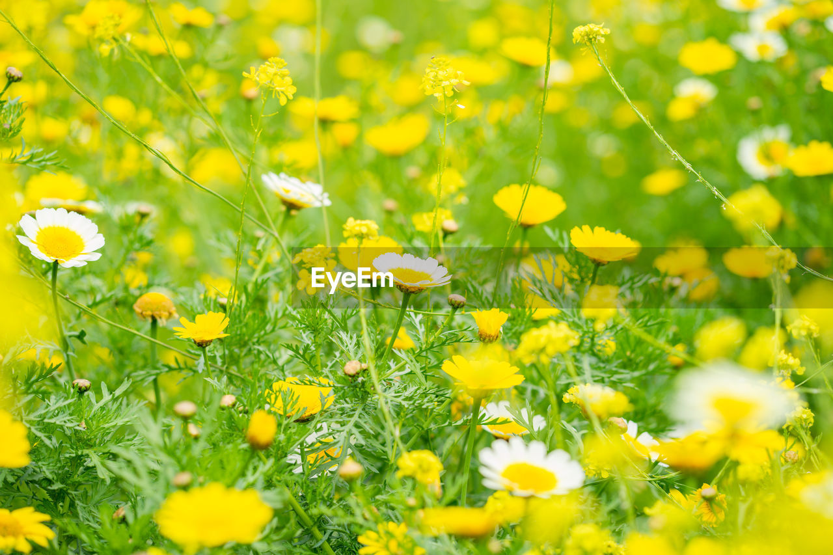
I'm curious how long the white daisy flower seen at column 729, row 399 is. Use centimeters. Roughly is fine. 6cm
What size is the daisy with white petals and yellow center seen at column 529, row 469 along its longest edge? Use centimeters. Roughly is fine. 5cm
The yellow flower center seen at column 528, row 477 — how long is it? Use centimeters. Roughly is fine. 3cm
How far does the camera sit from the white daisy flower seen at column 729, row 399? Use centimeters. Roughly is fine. 40cm
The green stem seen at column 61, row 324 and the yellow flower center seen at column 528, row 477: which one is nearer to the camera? the yellow flower center
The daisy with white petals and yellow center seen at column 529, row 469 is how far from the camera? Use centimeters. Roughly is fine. 43cm
